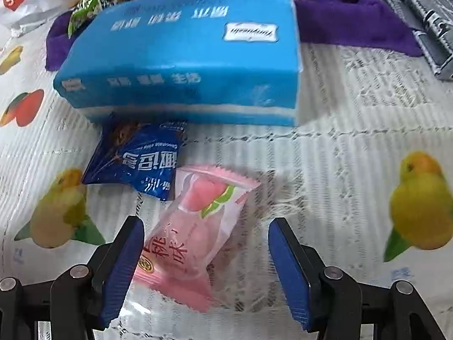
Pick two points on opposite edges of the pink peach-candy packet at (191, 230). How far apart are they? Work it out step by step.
Physical size ≈ 3.3 cm
Opposite edges: (159, 218), (224, 244)
Apparent size = √((224 − 159)² + (244 − 218)²) = 70 px
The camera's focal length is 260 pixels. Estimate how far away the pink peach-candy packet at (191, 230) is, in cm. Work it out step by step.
Depth = focal length × physical size ÷ apparent size = 260 × 3.3 ÷ 70 = 12.3 cm
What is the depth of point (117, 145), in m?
0.156
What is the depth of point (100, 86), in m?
0.143
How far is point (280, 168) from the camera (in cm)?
14.4
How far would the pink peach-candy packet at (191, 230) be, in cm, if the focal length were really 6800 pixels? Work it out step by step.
Depth = focal length × physical size ÷ apparent size = 6800 × 3.3 ÷ 70 = 320.6 cm
